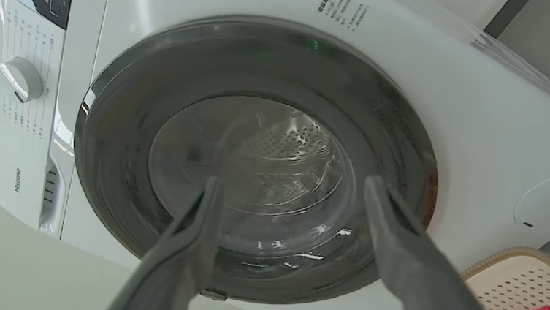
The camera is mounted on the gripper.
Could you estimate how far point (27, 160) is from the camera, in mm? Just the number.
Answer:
555
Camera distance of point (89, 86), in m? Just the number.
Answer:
0.464
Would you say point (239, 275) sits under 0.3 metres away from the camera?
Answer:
no
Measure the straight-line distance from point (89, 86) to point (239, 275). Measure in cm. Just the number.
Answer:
37.5
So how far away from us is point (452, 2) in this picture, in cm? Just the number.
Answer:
88.9
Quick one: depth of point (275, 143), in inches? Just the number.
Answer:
21.4
